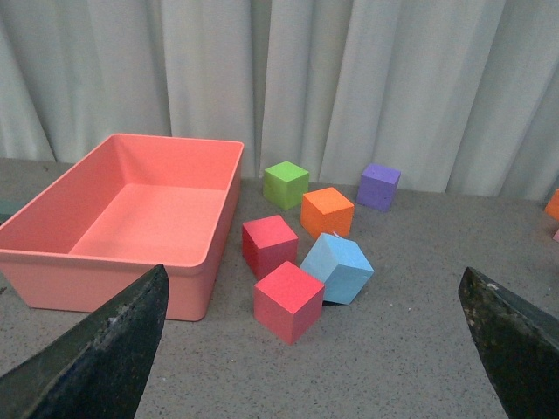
<question>Would you mind estimating how wide the block @ column 288, row 296 is?
Options: 6 in | 3 in</question>
<answer>3 in</answer>
<question>Which would the camera see as farther away: the block @ column 288, row 296 or the purple cube?
Options: the block | the purple cube</question>
<answer>the purple cube</answer>
<question>Can the hand, opened 2 in, get around the purple cube?
Options: No | Yes</question>
<answer>No</answer>
